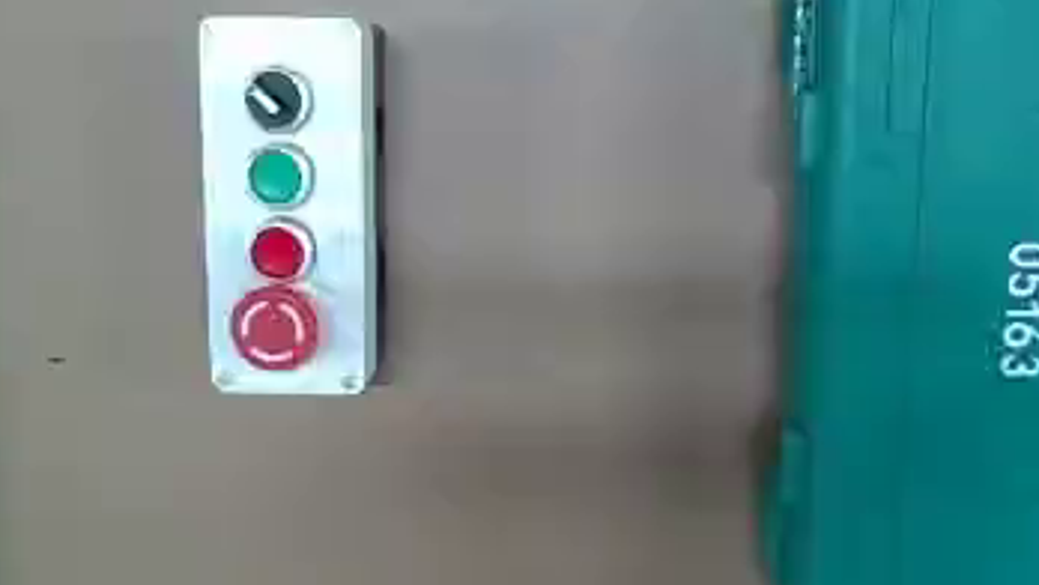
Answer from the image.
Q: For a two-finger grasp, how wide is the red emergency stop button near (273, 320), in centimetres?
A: 3.6 cm, roughly.
